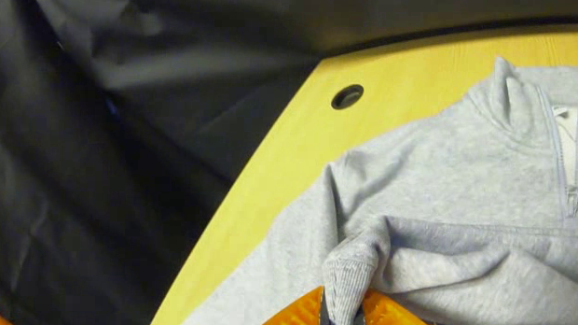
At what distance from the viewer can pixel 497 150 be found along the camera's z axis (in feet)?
0.68

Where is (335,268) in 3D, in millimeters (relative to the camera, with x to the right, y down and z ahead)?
(19, 53, 125)

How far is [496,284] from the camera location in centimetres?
12.7

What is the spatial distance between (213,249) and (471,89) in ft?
1.30

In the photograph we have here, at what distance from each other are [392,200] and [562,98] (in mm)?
199

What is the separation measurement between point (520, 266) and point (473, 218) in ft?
0.22

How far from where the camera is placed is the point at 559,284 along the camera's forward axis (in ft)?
0.33

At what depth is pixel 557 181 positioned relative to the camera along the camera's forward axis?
154 millimetres

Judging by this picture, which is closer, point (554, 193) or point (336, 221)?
point (554, 193)

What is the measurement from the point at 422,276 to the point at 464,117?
0.626 feet

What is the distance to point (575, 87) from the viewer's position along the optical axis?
0.17 m

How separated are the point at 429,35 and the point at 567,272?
408 mm

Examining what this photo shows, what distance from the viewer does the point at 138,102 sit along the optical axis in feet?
2.06

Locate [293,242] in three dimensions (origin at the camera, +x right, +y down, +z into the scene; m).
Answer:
(0.003, 0.085, 0.275)

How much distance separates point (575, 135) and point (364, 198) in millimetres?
205

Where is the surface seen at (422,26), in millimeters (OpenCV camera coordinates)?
(187, -226, 363)

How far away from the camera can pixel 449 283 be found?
13.0 cm

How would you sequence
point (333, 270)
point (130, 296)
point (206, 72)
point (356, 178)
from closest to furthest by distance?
point (333, 270) → point (356, 178) → point (206, 72) → point (130, 296)

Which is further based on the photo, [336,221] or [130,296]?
[130,296]

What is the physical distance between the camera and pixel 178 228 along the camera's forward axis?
2.807 ft

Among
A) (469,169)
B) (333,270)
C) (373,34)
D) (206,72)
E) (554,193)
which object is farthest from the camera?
(206,72)

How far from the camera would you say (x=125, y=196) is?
744mm

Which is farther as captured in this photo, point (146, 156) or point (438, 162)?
point (146, 156)
